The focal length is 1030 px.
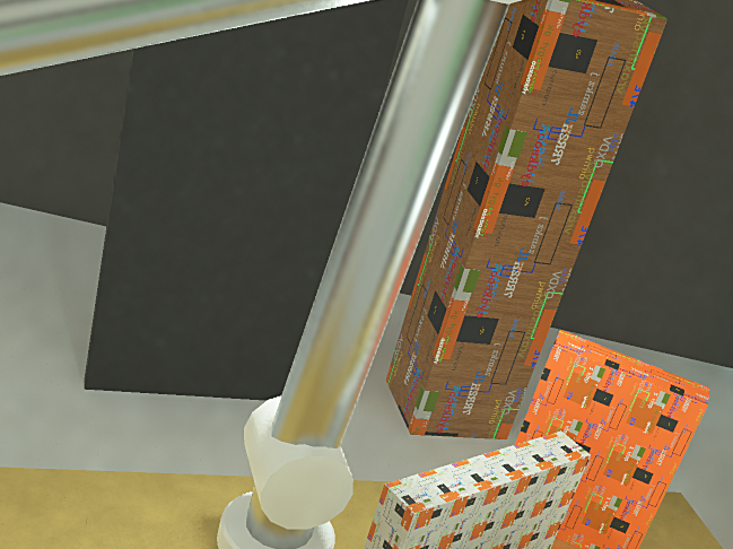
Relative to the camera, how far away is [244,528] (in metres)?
1.251

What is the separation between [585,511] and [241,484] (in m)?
0.472

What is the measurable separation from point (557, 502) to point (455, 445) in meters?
1.618

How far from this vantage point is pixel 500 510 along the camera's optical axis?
1222 millimetres

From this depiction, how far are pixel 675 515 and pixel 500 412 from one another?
1379 millimetres

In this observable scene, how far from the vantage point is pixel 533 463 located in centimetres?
124.7

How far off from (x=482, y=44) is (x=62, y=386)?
79.05 inches

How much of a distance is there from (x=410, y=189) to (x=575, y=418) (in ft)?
1.617

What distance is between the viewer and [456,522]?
46.14 inches

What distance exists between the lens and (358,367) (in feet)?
3.709

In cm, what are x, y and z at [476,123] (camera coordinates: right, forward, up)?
(28.5, 269.2, 39.2)

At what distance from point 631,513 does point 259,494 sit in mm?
532

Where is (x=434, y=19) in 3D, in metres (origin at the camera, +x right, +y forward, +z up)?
(0.064, 0.972, 0.239)

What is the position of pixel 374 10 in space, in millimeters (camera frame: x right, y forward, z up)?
(18, 2402, 611)

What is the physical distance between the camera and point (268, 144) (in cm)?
249.8

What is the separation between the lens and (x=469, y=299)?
2720mm

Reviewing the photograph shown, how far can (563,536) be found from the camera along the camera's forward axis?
1.438m

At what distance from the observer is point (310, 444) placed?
1.165 meters
